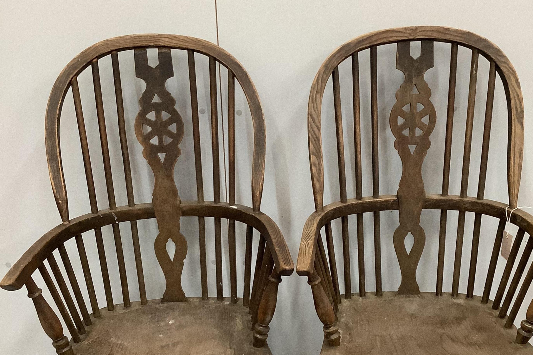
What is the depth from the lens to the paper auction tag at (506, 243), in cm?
150.0
